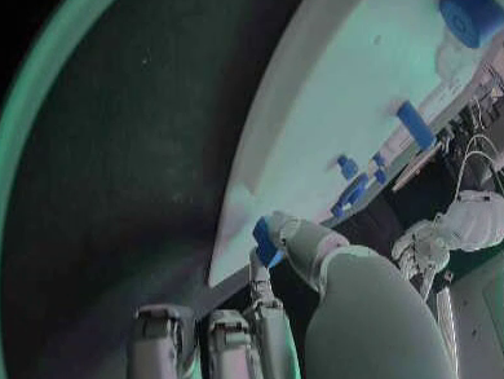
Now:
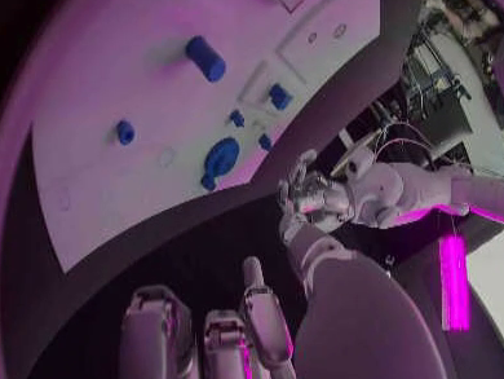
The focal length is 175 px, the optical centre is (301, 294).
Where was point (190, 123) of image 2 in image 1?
[355, 162]
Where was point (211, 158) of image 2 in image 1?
[349, 191]
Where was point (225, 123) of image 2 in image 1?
[368, 162]
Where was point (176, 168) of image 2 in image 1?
[326, 198]
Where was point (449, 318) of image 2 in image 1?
out of view
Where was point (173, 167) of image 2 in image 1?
[326, 197]
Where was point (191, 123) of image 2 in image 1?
[355, 162]
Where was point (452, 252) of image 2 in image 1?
out of view
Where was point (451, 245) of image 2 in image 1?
out of view
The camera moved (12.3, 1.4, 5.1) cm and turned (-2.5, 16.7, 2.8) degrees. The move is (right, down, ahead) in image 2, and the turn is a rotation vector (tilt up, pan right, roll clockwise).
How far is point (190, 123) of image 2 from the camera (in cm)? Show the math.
In image 1: (355, 162)
Lens distortion: too large to triangulate
Estimated depth ≈ 13.1 cm
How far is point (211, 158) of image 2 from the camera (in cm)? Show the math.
In image 1: (349, 191)
Lens distortion: too large to triangulate
Estimated depth ≈ 20.0 cm
